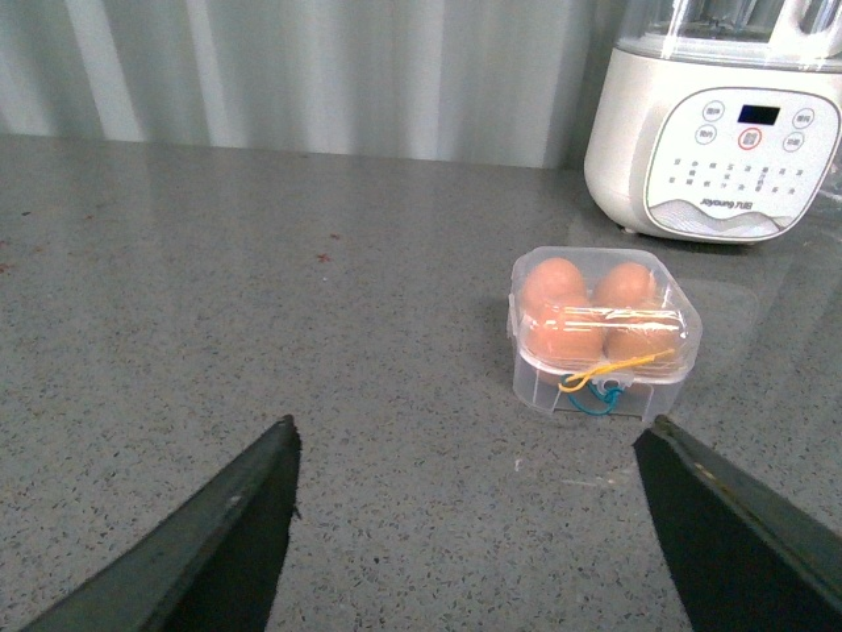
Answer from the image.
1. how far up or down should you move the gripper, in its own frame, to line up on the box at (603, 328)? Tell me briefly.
The gripper should go 0.074 metres down.
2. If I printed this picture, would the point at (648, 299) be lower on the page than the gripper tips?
No.
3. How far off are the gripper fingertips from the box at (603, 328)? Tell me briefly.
0.203 metres in a straight line.
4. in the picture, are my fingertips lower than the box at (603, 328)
Yes.
